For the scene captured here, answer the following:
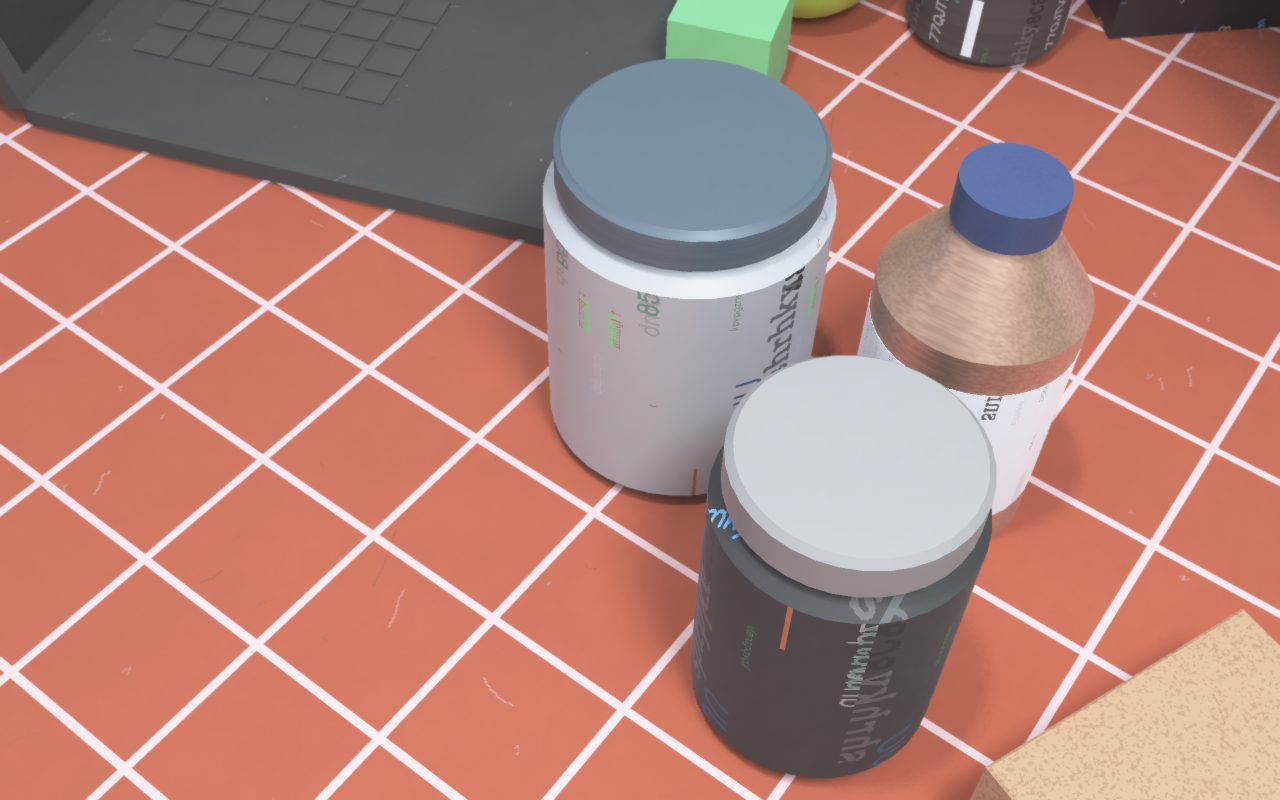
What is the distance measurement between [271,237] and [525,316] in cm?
10.5

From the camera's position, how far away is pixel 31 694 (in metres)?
0.41

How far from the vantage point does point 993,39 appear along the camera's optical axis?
59.0 cm

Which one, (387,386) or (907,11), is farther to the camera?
(907,11)

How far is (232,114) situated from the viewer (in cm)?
55.6

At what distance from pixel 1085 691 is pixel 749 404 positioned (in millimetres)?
153

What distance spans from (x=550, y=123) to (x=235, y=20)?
14.9 cm

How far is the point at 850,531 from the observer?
1.044 ft

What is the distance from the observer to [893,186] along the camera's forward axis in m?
0.56

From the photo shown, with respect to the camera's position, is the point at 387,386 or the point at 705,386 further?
the point at 387,386

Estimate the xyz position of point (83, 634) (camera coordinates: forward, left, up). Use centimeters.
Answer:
(41.8, 16.5, -7.0)

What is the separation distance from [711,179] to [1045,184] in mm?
88

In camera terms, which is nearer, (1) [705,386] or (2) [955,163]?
(1) [705,386]

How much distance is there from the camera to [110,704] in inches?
15.89

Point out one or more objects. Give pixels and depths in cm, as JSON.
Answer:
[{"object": "bottle", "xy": [990, 303], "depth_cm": 37.4}]

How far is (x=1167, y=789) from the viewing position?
0.35 meters

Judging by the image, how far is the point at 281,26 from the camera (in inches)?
23.30

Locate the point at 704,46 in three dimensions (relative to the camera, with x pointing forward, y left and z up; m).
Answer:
(0.557, -0.026, 0.140)
